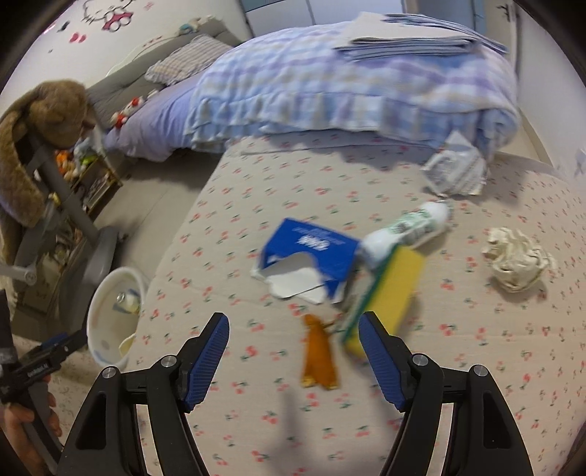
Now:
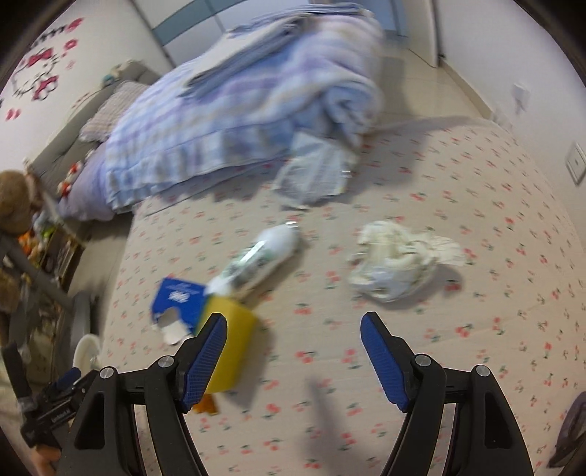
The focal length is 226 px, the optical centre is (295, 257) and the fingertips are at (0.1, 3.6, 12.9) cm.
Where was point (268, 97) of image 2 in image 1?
[433, 89]
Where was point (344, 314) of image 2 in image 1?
[479, 296]
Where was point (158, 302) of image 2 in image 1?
[274, 244]
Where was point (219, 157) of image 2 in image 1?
[375, 119]
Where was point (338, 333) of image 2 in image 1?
[474, 312]
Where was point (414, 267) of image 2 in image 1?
[536, 268]
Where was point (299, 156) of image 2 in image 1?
[451, 150]
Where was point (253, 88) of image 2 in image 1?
[421, 75]
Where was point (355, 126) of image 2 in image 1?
[495, 145]
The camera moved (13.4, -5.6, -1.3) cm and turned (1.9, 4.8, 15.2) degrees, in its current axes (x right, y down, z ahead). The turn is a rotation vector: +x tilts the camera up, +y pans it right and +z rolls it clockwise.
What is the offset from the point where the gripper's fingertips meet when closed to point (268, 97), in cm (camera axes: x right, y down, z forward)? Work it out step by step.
In image 1: (433, 89)
Lens distortion: too large to triangulate
Estimated depth ≈ 22.3 cm
Right of the camera ≈ -3.2 cm
Down from the camera ≈ -19.4 cm
From the fingertips = (right, down, depth) - fingertips = (-3.2, -19.4, 22.3) - (0.1, 3.6, 12.9) = (-3.3, -23.0, 9.4) cm
Is that point where the fingertips would close? no
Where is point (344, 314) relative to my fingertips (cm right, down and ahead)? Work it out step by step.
In image 1: (479, 296)
Lens distortion: too large to triangulate
Estimated depth ≈ 20.2 cm
Right of the camera ≈ 4.5 cm
Down from the camera ≈ 5.2 cm
From the fingertips = (right, down, depth) - fingertips = (4.5, 5.2, 20.2) - (0.1, 3.6, 12.9) = (4.4, 1.6, 7.3) cm
Is that point where the fingertips would close? no
